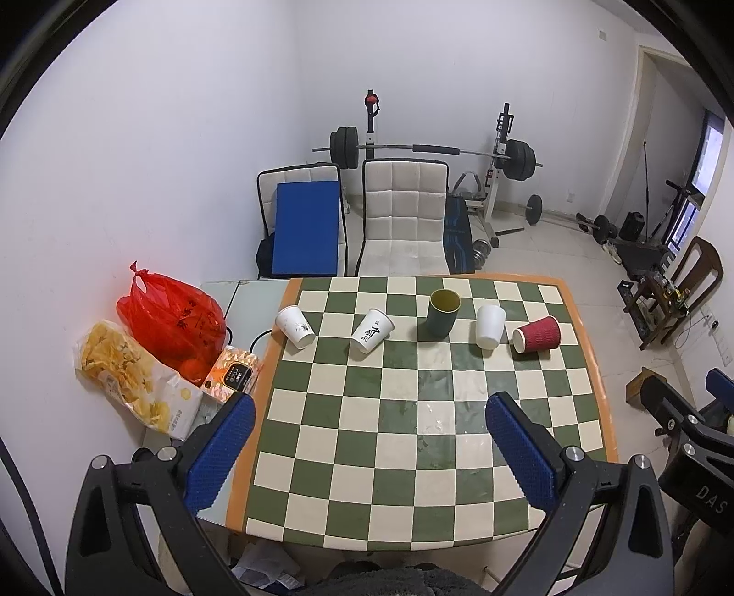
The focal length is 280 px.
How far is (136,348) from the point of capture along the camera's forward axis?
416 millimetres

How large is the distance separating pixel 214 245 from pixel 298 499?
2.821ft

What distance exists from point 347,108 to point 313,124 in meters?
0.308

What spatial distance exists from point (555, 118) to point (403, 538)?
286.4 centimetres

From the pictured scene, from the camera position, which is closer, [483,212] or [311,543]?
[311,543]

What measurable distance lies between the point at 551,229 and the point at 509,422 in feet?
9.527

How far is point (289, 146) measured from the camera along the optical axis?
1.535m

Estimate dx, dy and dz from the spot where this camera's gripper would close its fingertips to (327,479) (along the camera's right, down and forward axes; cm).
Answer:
(-7.9, 29.0, 32.9)

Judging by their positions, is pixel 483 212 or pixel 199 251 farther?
pixel 483 212

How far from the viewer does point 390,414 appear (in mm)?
546

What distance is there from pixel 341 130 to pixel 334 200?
875mm

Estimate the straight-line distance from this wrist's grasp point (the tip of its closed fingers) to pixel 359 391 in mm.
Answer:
471

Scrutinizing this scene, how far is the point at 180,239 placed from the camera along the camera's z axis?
696 mm

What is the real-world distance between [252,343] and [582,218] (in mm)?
3201

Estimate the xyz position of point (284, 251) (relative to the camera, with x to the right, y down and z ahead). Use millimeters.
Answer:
(-378, -256, 1186)

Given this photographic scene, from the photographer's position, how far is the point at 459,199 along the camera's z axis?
6.899 feet

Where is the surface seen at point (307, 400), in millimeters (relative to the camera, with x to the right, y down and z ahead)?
(-133, 195, 568)

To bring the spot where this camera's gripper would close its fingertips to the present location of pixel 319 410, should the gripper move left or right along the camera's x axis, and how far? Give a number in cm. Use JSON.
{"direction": "left", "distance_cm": 10.5}

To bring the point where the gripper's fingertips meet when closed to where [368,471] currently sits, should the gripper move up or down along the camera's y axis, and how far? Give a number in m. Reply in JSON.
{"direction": "down", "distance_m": 0.274}

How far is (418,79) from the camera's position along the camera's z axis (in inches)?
61.20

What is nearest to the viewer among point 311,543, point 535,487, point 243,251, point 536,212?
point 535,487

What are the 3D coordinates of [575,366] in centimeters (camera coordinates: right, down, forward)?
(54.2, 15.0, 58.1)

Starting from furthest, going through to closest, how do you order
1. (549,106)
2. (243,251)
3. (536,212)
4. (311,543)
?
1. (536,212)
2. (549,106)
3. (243,251)
4. (311,543)

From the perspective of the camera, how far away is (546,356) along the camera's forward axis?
60.8cm

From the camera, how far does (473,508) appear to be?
406 millimetres

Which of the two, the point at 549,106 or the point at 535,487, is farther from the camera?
the point at 549,106

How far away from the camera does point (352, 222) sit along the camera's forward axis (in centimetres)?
225.9
